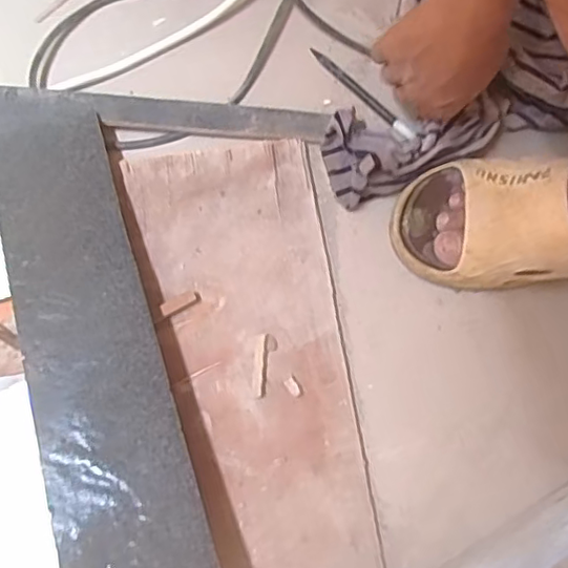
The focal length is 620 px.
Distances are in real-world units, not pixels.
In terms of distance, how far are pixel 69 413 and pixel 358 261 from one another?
0.850ft

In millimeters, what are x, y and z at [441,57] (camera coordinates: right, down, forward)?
(116, -168, 445)

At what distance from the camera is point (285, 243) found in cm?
52.8

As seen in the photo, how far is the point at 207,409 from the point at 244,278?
0.107m

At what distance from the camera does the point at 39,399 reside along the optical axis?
448 millimetres

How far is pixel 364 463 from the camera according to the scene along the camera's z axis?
0.487 meters

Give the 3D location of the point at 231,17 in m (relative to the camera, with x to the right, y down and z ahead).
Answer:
(-0.053, -0.271, 0.608)

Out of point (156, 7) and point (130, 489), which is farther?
point (156, 7)

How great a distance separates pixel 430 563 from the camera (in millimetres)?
468

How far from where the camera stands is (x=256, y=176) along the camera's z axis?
1.775 ft

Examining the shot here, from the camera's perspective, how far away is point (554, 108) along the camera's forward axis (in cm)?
56.0

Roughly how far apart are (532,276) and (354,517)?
230 mm

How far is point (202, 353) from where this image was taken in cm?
50.1

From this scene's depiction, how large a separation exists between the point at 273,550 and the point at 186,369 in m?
0.145

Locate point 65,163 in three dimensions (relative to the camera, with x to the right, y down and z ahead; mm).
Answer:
(-185, -103, 518)

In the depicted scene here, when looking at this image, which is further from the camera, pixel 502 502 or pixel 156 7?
pixel 156 7

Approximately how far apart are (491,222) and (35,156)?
380mm

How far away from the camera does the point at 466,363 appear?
51.4 cm

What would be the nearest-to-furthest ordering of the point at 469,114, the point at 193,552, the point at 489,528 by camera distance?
the point at 193,552 < the point at 489,528 < the point at 469,114

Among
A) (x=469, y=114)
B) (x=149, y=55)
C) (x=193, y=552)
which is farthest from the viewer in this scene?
(x=149, y=55)

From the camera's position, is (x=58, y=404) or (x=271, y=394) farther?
(x=271, y=394)

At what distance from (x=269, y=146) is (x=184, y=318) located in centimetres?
17.3

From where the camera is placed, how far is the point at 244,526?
1.536 ft
